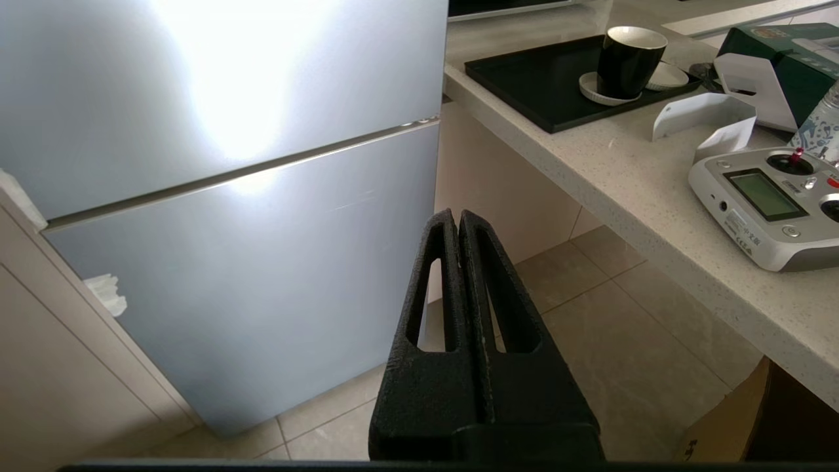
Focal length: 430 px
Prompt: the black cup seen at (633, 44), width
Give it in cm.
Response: 8.2

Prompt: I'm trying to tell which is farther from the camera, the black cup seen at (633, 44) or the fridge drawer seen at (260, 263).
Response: fridge drawer

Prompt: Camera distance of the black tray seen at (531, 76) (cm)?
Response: 75.4

